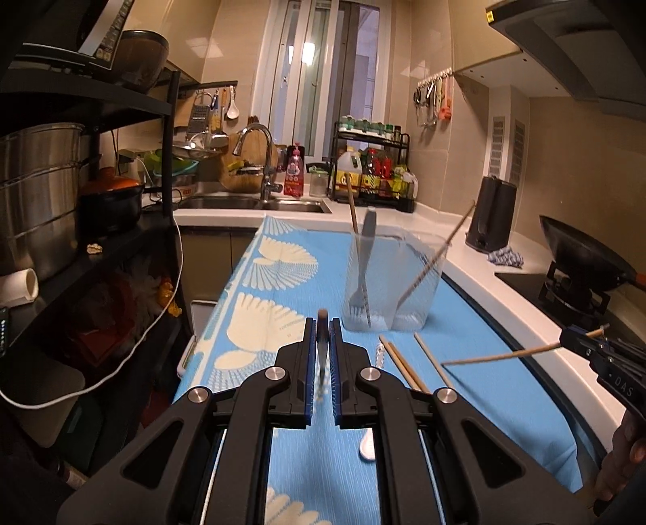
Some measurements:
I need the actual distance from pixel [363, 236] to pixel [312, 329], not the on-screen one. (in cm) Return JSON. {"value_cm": 22.1}
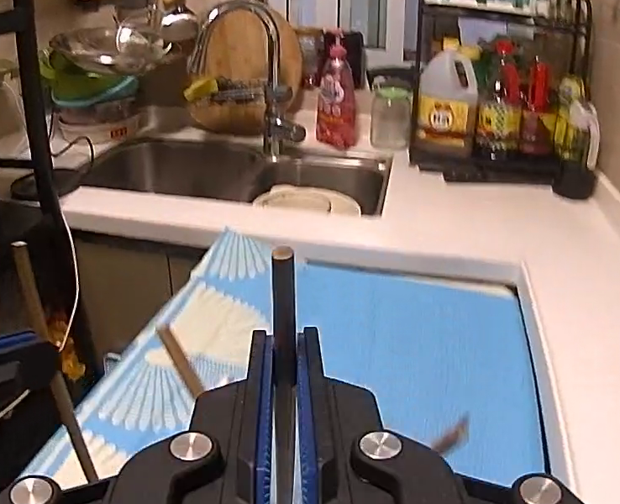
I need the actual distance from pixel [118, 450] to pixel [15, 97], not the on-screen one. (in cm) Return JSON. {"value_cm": 101.1}
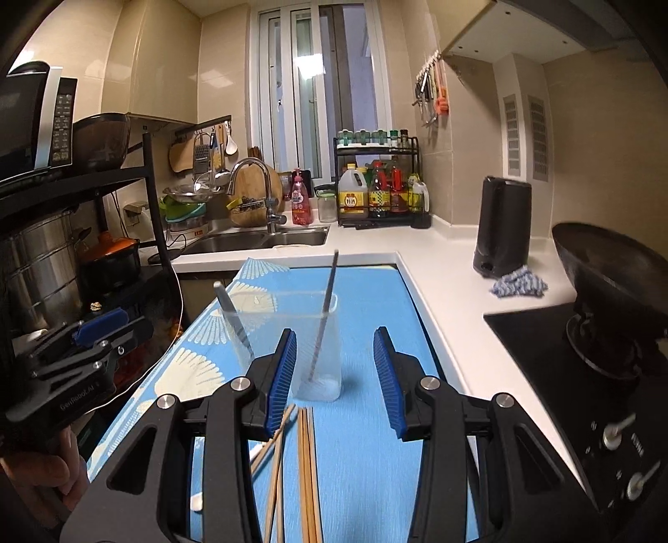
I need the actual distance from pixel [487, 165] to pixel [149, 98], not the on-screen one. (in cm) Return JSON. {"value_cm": 140.4}
